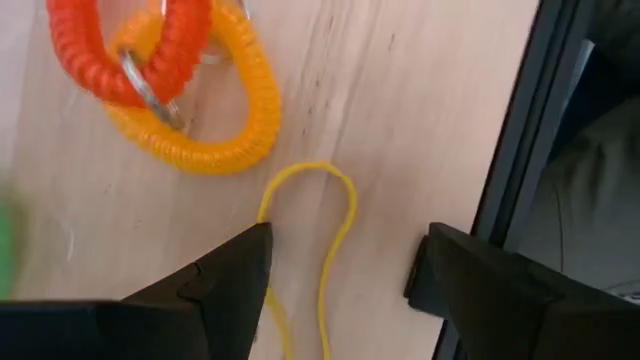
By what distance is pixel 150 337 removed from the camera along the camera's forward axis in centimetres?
4.5

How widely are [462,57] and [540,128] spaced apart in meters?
0.040

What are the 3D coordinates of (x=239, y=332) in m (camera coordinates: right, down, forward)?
(-0.020, 0.036, 0.078)

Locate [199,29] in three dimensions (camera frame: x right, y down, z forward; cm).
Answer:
(-3.1, -3.8, 8.0)

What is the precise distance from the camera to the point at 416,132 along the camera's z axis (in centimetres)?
11.0

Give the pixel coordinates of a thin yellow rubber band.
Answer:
(351, 204)

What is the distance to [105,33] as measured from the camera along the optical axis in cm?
9.1

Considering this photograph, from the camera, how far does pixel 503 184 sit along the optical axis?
0.118 metres

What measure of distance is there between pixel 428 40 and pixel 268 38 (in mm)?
52

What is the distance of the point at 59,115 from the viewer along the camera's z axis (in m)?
0.091

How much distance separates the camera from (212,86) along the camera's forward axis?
0.318 feet

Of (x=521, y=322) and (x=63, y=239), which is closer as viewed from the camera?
(x=521, y=322)

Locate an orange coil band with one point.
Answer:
[216, 126]

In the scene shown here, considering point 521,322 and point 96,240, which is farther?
point 96,240

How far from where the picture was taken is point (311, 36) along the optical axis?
3.91 inches

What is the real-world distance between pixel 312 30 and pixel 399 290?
0.093 m

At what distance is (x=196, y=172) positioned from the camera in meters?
0.094
